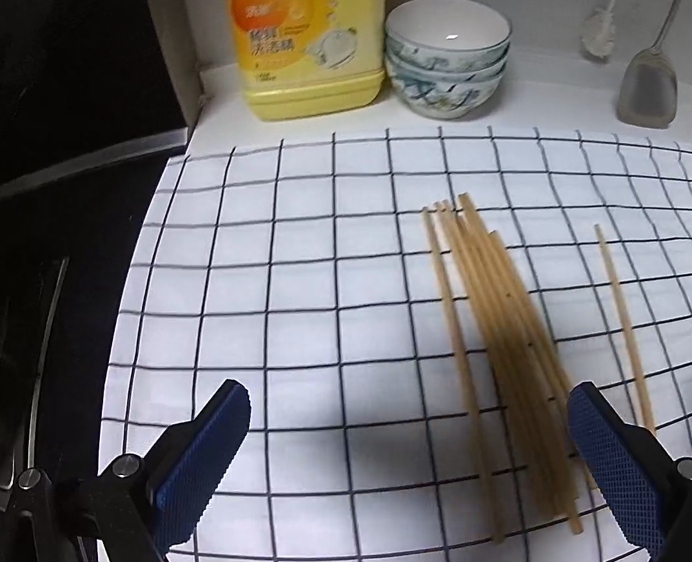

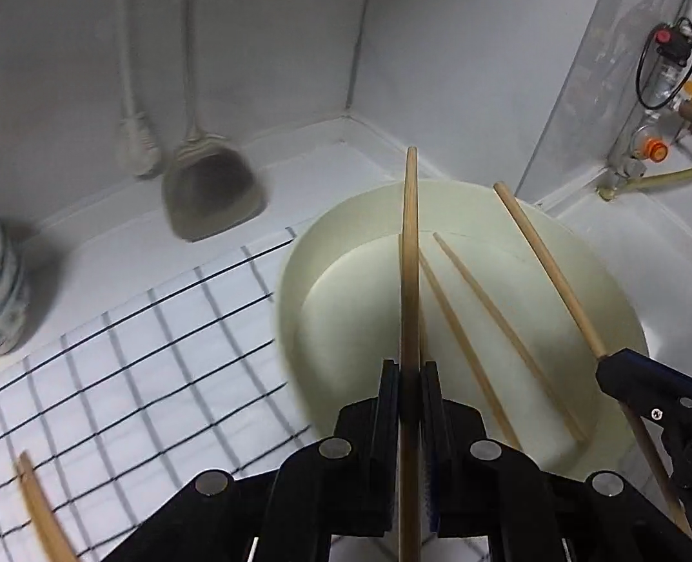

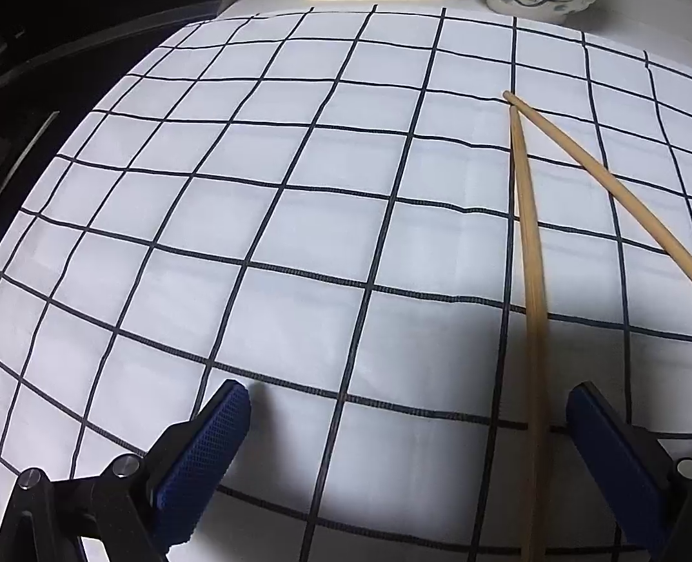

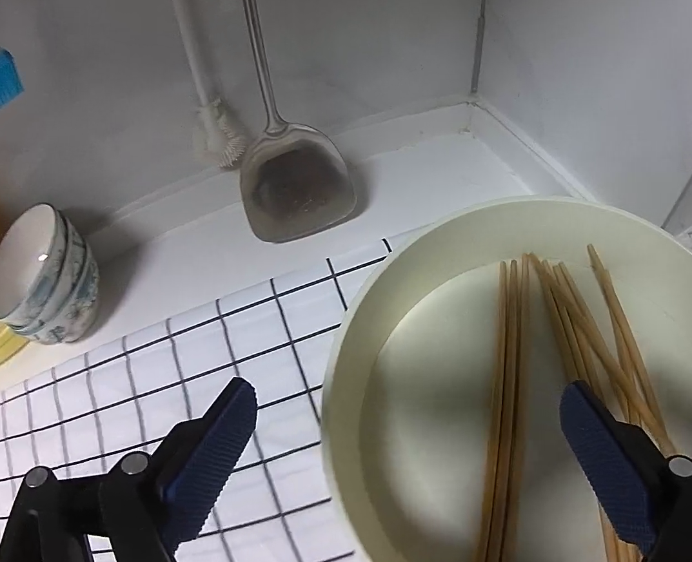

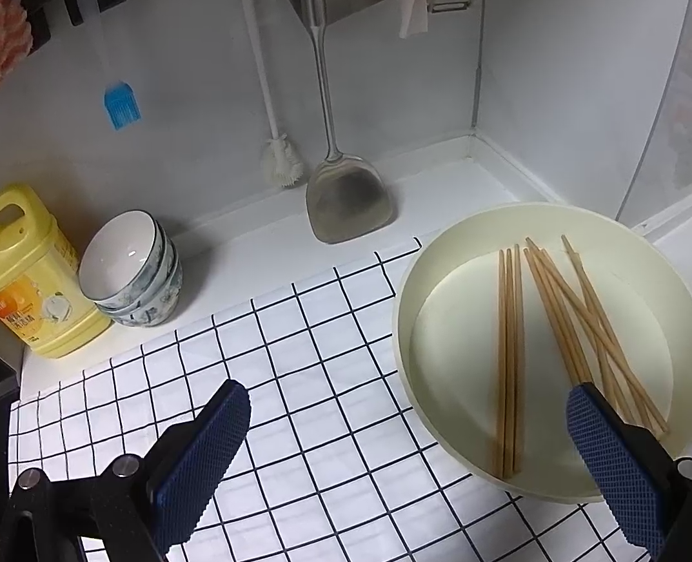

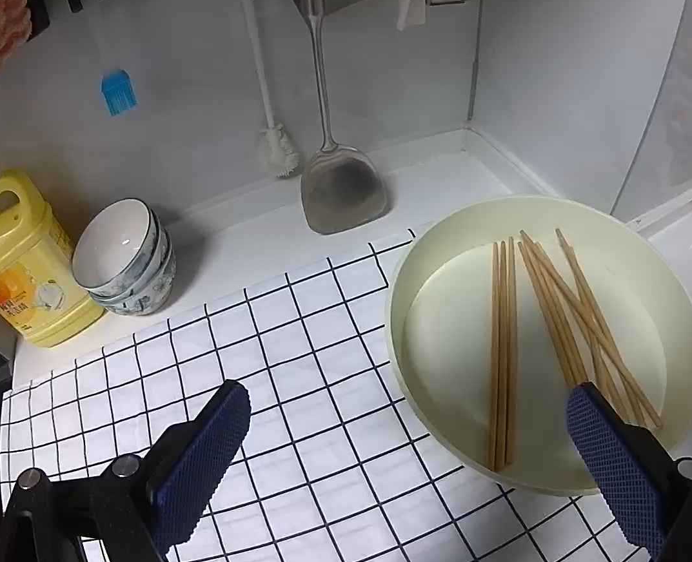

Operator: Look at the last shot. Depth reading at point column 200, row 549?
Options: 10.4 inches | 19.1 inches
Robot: 10.4 inches
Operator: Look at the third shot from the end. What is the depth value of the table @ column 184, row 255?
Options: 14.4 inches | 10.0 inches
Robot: 14.4 inches
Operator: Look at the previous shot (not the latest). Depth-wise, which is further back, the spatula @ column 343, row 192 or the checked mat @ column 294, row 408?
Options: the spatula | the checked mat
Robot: the spatula
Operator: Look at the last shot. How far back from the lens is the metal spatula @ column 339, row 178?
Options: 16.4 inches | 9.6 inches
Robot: 16.4 inches
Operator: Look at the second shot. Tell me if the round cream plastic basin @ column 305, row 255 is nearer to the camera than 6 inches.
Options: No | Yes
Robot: No
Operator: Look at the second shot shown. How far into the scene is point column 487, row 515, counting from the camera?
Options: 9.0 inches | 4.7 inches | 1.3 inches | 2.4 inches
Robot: 2.4 inches
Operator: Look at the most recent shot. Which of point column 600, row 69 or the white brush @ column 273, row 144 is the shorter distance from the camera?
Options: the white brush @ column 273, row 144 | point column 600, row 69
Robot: point column 600, row 69
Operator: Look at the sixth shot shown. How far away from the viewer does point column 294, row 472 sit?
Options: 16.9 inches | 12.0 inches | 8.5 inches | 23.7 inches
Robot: 12.0 inches
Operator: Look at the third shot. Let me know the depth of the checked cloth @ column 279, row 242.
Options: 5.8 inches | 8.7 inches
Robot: 5.8 inches
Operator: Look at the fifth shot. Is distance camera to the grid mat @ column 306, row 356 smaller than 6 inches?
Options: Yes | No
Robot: No
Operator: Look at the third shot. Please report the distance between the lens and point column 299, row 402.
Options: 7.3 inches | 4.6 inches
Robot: 4.6 inches
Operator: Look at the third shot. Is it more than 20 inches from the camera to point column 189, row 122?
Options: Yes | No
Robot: No
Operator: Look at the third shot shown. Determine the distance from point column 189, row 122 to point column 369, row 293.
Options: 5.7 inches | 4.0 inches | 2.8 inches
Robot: 5.7 inches
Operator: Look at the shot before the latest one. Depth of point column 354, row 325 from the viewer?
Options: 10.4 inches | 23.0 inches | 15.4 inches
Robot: 15.4 inches
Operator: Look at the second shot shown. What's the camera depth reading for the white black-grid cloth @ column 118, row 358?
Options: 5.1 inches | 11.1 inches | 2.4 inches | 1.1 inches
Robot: 11.1 inches
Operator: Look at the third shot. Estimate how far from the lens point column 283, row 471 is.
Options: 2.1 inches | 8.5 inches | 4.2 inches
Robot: 4.2 inches
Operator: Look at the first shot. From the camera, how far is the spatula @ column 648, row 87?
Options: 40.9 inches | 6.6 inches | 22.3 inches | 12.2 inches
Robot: 12.2 inches
